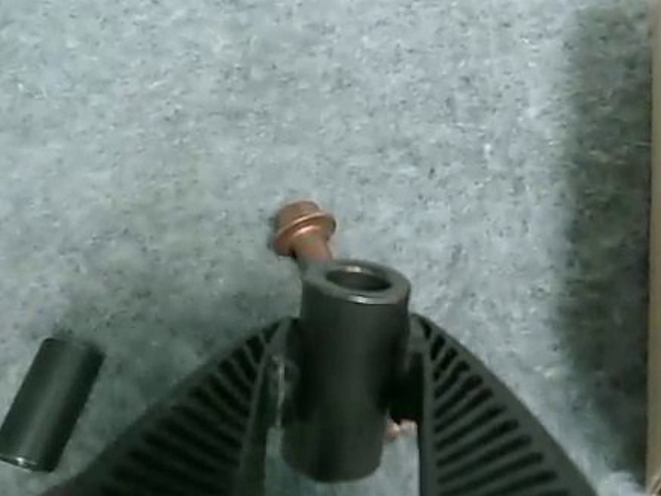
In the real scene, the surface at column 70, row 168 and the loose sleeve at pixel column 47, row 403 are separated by 9.5 cm, point to point.
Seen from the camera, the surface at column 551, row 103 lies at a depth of 22.3 cm.
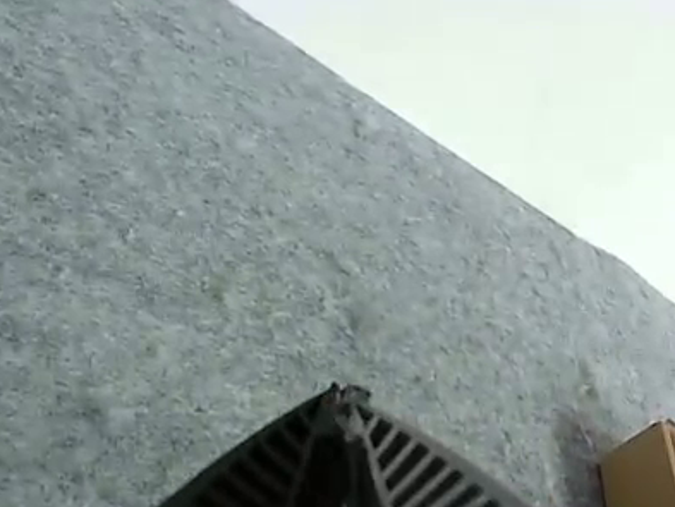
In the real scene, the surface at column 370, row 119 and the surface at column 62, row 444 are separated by 28.2 cm, point to point.
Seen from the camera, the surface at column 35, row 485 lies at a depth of 19.7 cm.
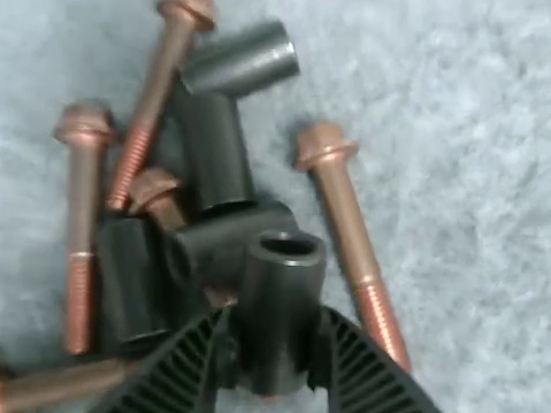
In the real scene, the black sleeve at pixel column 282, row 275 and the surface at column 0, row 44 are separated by 14.0 cm, point to point.
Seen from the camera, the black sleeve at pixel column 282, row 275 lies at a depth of 11.2 cm.
